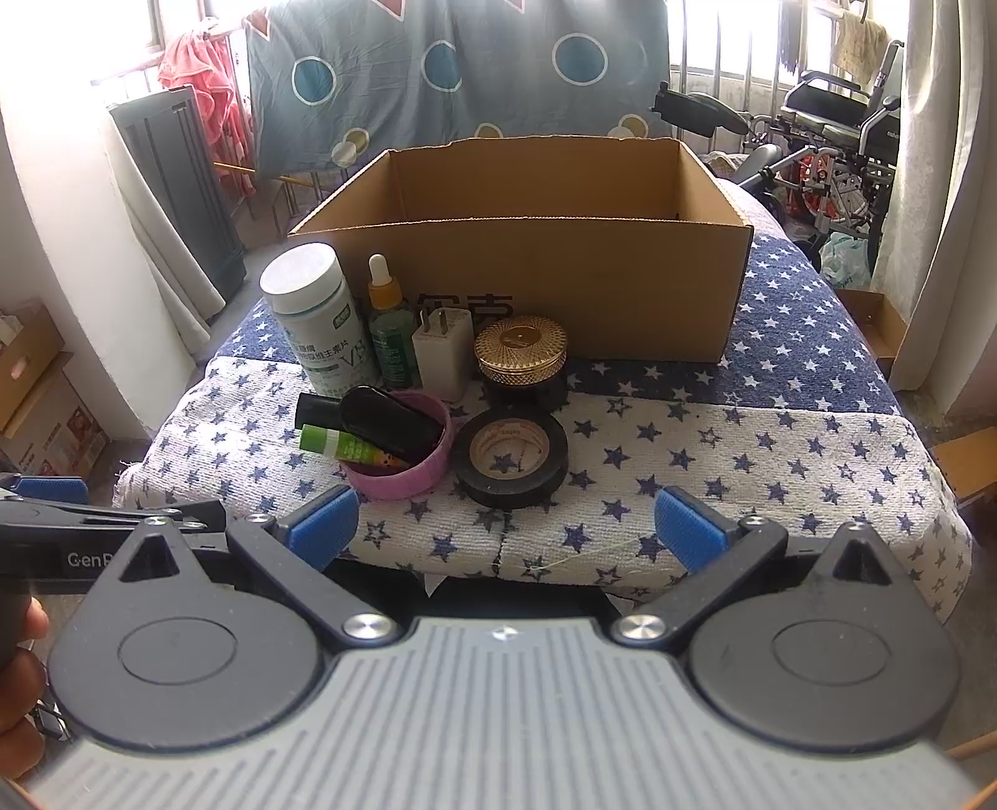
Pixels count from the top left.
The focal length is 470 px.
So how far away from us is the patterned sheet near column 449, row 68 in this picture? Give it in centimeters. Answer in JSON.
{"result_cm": 154.5}
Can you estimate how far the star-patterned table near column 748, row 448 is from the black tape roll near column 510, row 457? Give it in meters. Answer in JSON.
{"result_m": 0.151}
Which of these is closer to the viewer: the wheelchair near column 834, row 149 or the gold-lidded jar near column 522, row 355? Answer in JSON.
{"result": "gold-lidded jar"}
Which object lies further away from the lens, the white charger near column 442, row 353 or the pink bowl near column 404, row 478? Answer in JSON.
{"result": "white charger"}
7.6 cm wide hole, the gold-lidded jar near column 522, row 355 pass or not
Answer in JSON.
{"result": true}
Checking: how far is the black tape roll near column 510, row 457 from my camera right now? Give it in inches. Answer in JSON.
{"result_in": 10.9}
